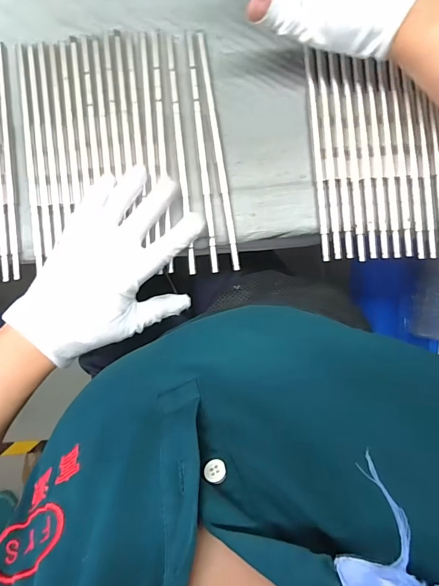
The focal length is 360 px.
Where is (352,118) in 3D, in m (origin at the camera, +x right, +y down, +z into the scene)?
(0.114, -0.150, 0.317)

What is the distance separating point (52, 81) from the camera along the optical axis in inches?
12.42

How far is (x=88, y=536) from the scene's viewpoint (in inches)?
6.69

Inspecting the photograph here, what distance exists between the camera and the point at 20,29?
0.314 m

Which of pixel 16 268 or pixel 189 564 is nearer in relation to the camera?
pixel 189 564

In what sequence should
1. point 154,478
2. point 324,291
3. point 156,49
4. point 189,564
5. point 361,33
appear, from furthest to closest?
point 324,291
point 156,49
point 361,33
point 154,478
point 189,564

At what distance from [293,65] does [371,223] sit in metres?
0.155

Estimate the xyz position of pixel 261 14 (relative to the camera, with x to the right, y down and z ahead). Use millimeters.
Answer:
(29, -196, 256)

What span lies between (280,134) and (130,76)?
14.3cm

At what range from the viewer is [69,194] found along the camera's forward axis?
1.048ft

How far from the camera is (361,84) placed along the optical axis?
0.316 m

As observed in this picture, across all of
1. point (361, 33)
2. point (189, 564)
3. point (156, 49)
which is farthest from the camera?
point (156, 49)

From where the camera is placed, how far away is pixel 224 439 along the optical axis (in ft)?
0.619

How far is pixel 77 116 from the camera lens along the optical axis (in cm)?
31.7

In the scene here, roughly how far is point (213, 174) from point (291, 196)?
0.238 feet

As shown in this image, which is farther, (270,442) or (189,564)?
(270,442)

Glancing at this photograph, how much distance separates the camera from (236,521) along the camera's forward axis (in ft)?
0.494

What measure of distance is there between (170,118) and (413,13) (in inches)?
7.47

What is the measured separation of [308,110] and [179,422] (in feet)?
0.914

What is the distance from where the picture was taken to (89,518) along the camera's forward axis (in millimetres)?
176

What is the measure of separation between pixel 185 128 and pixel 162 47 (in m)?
0.073

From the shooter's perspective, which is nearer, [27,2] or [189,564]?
[189,564]

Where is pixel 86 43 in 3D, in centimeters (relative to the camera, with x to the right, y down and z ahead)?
(-11.9, -22.3, 31.5)
